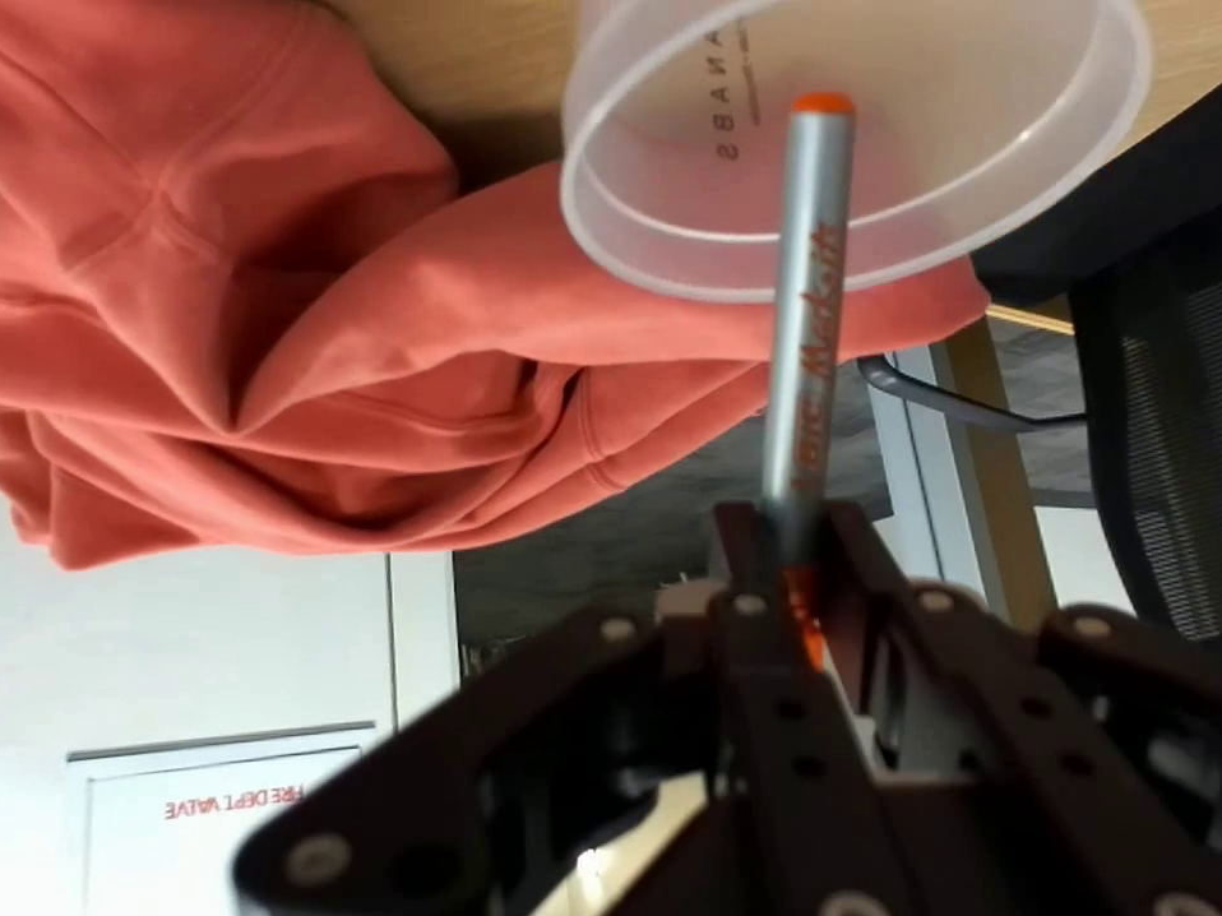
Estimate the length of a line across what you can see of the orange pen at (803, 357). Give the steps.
Physical size ≈ 1.0 cm
Edges: (772, 355), (837, 360)
Size in pixels = √((837 - 772)² + (360 - 355)²) = 65 px
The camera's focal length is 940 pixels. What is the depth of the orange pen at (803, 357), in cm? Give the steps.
Distance from the camera = focal length × physical size / size in pixels = 940 × 1.0 / 65 = 14.5 cm
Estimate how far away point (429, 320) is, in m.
0.293
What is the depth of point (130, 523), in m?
0.432
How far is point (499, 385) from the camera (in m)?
0.390
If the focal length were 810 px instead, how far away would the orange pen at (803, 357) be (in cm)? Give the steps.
Distance from the camera = focal length × physical size / size in pixels = 810 × 1.0 / 65 = 12.5 cm
